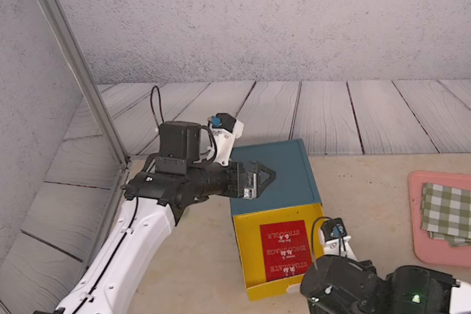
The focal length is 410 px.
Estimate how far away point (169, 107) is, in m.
1.144
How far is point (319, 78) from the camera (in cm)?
107.5
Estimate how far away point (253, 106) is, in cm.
114.5
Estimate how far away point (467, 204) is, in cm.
109.6
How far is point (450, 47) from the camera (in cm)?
100.5
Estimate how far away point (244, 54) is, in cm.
102.3
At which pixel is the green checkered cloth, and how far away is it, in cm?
(455, 216), 107.5 cm
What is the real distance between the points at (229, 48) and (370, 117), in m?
0.435
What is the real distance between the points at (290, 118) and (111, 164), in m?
0.563
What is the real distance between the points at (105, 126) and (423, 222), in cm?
91.3
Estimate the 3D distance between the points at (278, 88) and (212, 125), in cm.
43.1
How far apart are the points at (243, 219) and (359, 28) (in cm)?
52.7
